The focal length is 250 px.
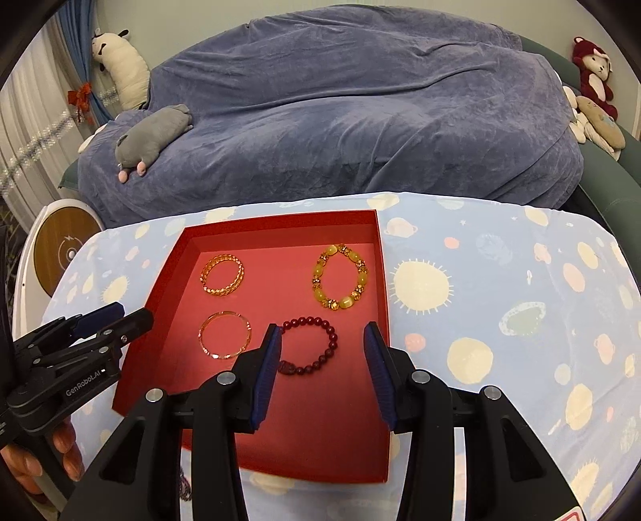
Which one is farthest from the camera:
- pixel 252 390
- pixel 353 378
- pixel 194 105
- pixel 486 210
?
pixel 194 105

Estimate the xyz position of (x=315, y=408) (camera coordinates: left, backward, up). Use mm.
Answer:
(5, -183, -114)

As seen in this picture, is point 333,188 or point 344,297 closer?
point 344,297

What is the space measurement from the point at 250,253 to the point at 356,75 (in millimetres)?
946

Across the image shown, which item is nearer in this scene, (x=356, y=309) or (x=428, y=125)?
(x=356, y=309)

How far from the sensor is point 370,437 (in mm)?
161

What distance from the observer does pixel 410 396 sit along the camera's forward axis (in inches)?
2.80

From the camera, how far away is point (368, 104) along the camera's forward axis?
72.8 cm

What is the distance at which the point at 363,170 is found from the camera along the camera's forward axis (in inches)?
27.39

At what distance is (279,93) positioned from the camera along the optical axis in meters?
0.874

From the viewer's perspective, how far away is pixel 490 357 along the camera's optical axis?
0.180 metres

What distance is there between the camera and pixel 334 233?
0.907ft

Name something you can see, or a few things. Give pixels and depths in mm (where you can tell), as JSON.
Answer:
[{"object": "gold chain cuff", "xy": [222, 275]}, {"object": "thin gold bangle", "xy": [224, 335]}, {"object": "dark red bead bracelet", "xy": [310, 346]}, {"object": "red tray", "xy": [382, 281], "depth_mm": 199}, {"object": "yellow bead bracelet", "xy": [340, 277]}]

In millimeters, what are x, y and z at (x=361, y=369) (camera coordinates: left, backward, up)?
(-34, -198, -85)

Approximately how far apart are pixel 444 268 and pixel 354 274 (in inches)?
3.95

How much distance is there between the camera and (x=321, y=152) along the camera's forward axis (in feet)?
2.211

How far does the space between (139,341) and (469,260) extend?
37.2 centimetres

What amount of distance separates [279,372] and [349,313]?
0.281ft
